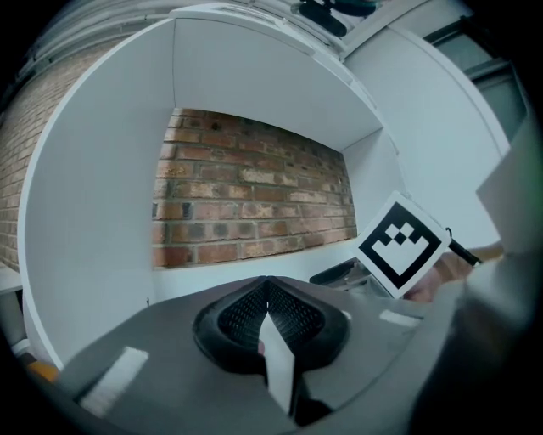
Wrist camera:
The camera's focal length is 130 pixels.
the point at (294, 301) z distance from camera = 6.8 cm.
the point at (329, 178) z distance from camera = 60.2 cm.
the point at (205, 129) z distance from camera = 35.3 cm.
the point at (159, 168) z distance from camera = 28.1 cm.
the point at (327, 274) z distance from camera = 19.4 cm.
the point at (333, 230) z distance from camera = 55.9 cm.
